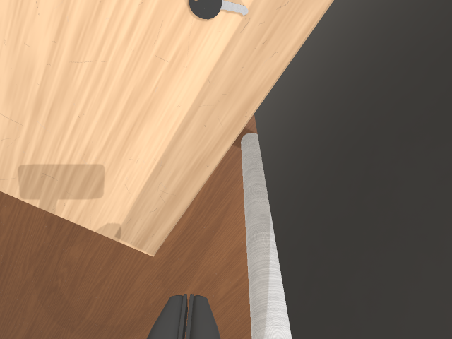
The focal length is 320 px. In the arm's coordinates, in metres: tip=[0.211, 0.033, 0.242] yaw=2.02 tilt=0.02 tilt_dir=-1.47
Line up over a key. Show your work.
Key: pixel (214, 8)
Going straight down, the gripper lands at: (215, 109)
Offset right in the image: about -0.002 m
Offset up in the image: about 0.086 m
Image right, in the arm's axes = (cos(yaw), sin(yaw)) = (cos(2.02), sin(2.02)) = (-0.434, 0.901)
Image up, in the arm's axes = (-sin(yaw), cos(yaw)) = (-0.901, -0.434)
Move = offset right * image right + offset up * image up = -0.002 * (-0.434, 0.901) + 0.086 * (-0.901, -0.434) = (-0.077, -0.039) m
Target = tip + move = (0.211, 0.033) + (-0.077, -0.039) = (0.134, -0.006) m
Length of the move = sqrt((-0.077)^2 + (-0.039)^2) = 0.086 m
Lined up already (within 0.02 m)? 0.086 >= 0.02, so no
